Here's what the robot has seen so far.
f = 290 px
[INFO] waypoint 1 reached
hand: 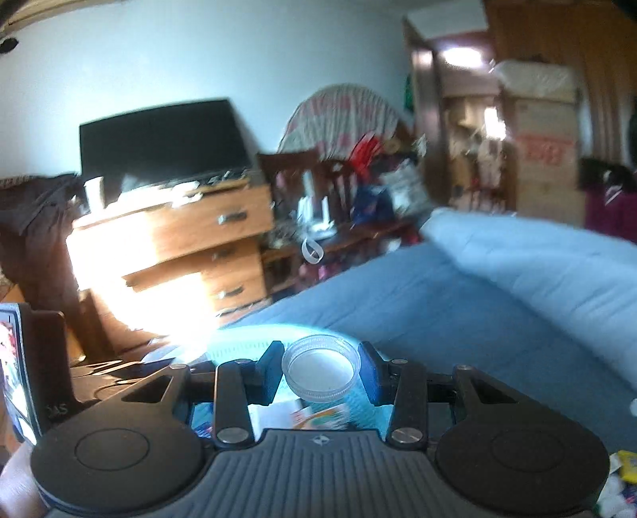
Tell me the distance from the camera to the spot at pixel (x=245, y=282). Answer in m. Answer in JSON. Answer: {"answer_m": 1.41}
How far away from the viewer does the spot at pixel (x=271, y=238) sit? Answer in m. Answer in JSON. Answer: {"answer_m": 1.54}
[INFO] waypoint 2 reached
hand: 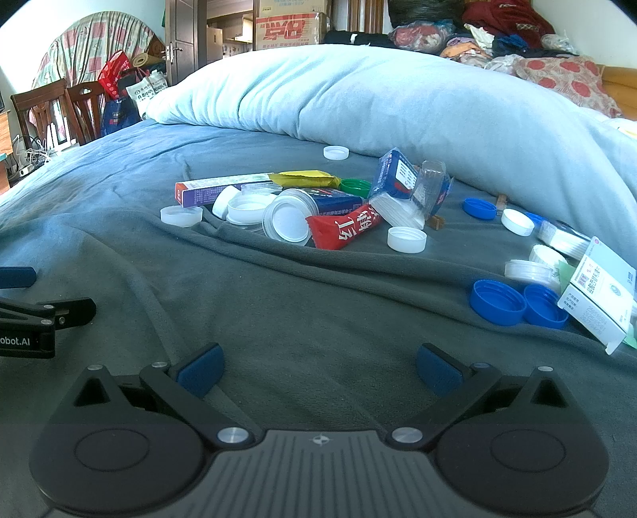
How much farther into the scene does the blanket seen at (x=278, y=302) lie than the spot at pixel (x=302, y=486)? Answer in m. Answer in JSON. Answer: {"answer_m": 0.14}
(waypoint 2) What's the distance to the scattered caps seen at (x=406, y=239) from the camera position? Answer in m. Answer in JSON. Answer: {"answer_m": 0.23}
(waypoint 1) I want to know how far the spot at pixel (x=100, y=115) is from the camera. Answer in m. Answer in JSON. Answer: {"answer_m": 1.09}
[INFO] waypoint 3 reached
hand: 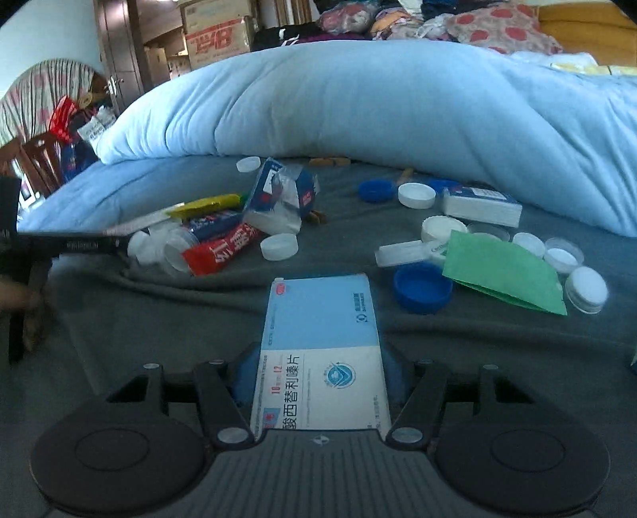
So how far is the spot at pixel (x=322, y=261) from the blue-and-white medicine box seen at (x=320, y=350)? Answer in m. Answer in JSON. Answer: {"answer_m": 0.13}
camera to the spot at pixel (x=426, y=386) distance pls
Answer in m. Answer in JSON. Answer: {"answer_m": 0.08}
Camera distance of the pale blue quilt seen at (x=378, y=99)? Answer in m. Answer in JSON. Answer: {"answer_m": 0.33}
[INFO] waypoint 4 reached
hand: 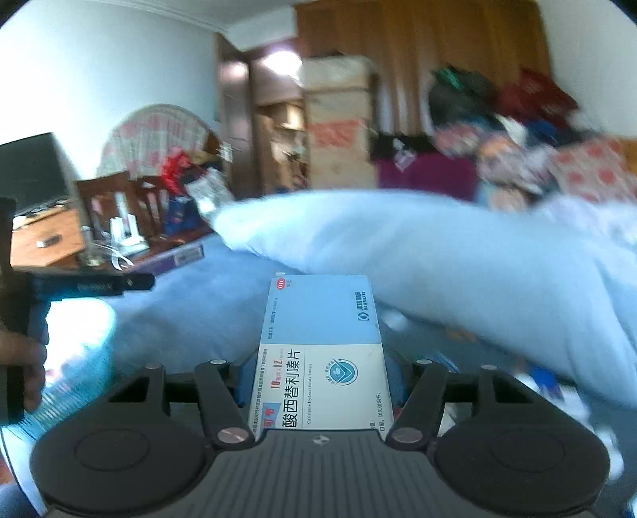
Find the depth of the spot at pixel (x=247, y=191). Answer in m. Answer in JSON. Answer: {"answer_m": 2.69}
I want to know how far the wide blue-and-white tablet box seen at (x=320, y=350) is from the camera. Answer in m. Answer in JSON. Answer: {"answer_m": 0.12}
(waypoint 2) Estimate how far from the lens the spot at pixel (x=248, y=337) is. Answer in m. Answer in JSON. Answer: {"answer_m": 0.15}
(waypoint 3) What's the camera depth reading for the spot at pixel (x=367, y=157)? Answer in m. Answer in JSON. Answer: {"answer_m": 0.38}
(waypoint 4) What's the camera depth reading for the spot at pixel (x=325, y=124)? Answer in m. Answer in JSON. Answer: {"answer_m": 1.69}
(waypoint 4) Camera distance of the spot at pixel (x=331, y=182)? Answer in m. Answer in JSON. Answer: {"answer_m": 1.77}
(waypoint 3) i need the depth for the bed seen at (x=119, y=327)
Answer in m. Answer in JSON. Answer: {"answer_m": 0.20}
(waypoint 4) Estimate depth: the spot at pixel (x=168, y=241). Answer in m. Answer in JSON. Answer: {"answer_m": 1.81}
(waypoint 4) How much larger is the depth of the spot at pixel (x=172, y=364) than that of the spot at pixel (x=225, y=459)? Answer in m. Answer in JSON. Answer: {"answer_m": 0.42}
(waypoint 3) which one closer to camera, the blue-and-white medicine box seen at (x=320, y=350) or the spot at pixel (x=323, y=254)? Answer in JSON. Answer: {"answer": "blue-and-white medicine box seen at (x=320, y=350)"}
